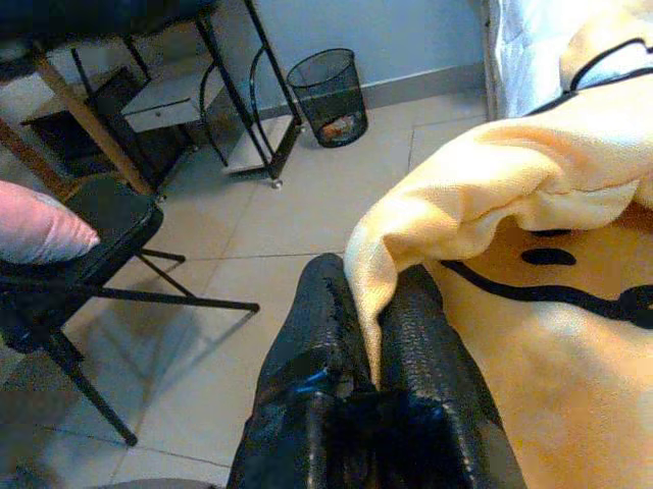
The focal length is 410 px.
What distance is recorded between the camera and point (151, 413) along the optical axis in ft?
3.065

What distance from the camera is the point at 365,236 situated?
0.241 ft

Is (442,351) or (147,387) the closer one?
(442,351)

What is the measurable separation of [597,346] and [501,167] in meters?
0.048

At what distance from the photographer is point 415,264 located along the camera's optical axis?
77 mm

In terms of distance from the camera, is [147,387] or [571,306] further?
[147,387]

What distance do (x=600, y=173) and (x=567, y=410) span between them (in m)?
0.050

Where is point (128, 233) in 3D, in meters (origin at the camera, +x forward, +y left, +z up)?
(0.821, 0.392, 0.010)

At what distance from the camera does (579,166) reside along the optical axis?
80 millimetres

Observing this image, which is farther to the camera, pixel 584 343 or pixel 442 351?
pixel 584 343

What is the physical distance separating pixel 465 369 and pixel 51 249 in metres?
0.928

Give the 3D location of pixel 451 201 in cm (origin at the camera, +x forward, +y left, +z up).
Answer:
(7.3, -2.2, 0.7)

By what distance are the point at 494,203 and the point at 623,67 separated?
21.5 cm

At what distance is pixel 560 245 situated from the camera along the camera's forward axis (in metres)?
0.106

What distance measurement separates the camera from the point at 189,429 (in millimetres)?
871

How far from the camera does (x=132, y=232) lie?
0.821 metres

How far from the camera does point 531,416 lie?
90 mm
